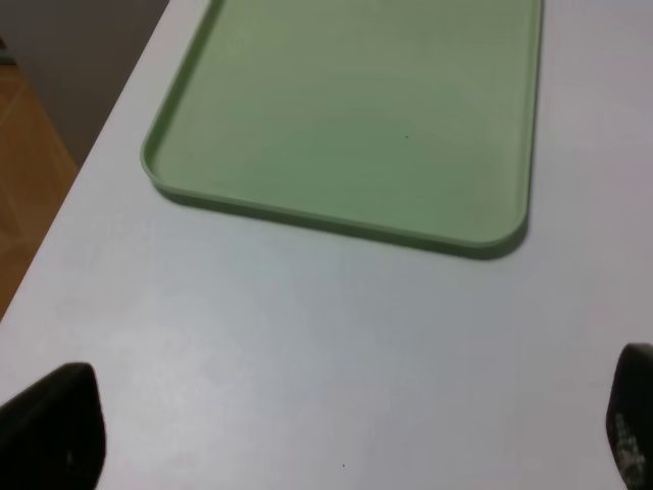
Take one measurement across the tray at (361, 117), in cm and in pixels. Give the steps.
Real size ≈ 26.7 cm
Opposite edges: (163, 104), (533, 130)
Size in pixels = √((533 - 163)² + (130 - 104)²) = 371 px
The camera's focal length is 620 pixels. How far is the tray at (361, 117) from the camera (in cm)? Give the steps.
Depth = focal length × real size / size in pixels = 620 × 26.7 / 371 = 44.6 cm
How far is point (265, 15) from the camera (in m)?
0.514
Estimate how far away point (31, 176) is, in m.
1.348
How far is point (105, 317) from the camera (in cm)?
37.7
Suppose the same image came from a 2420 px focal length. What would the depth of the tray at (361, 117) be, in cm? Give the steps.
Depth = focal length × real size / size in pixels = 2420 × 26.7 / 371 = 174.2 cm
